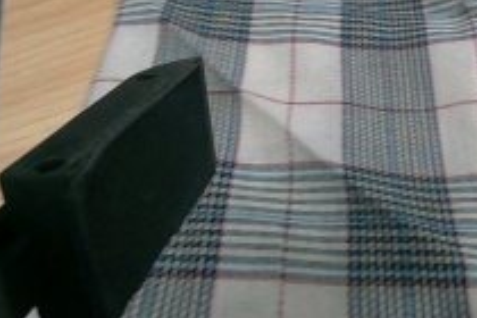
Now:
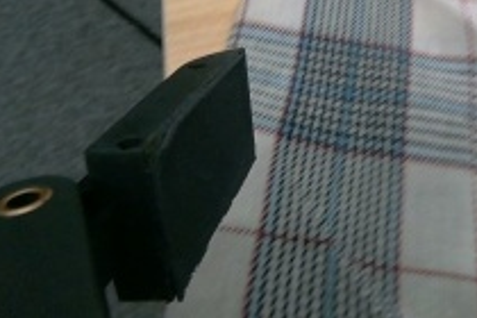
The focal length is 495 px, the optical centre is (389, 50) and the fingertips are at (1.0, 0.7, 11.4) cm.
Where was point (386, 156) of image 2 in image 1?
[198, 275]
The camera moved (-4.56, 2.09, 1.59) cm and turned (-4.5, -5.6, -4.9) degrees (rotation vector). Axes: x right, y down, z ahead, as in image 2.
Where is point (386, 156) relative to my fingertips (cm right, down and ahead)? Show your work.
Same point in image 1: (198, 275)
Lens distortion: small
Without the rotation = (198, 275) rotated by (4.5, 5.6, 4.9) degrees = (241, 209)
Disparity in x = 241 - 386 = -145 px
Pixels from centre = 241 - 389 = -148 px
Depth = (focal length × move right - pixels from centre × move ahead) / disparity = (495 × (-4.56) - (-148) × 1.59) / (-145) = (-2257.2 - (-235.32)) / (-145) = -2021.88 / (-145) = 13.9 cm
Right of the camera = (x - centre x) × depth / focal length = (386 - 389) × 13.9 / 495 = -0.1 cm
Down from the camera = (y - centre y) × depth / focal length = (156 - 50) × 13.9 / 495 = 3.0 cm
Offset = (right, down, depth) - fingertips = (-0.1, 3.0, 13.9) - (1.0, 0.7, 11.4) = (-1.1, 2.3, 2.5) cm
Between the fingers? no
